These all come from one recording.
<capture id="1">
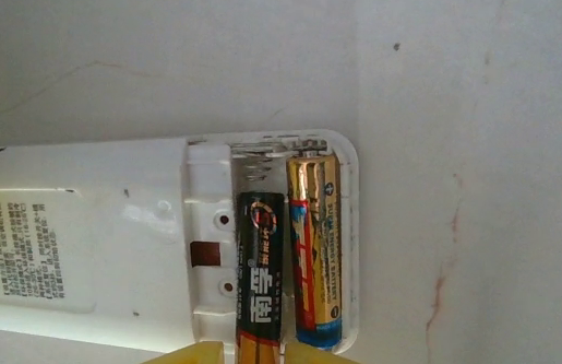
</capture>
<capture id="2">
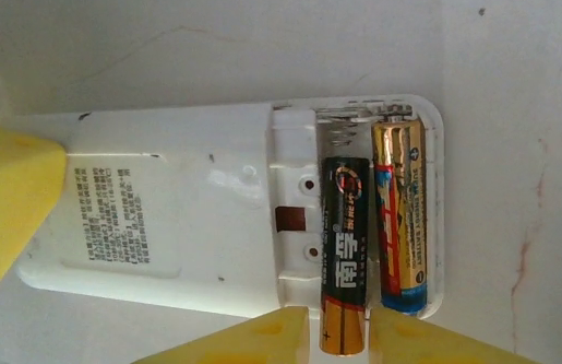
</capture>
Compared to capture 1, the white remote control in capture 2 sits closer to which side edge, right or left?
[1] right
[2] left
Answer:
1
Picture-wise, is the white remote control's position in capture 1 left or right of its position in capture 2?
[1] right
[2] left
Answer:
2
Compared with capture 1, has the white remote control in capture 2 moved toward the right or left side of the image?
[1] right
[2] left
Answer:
1
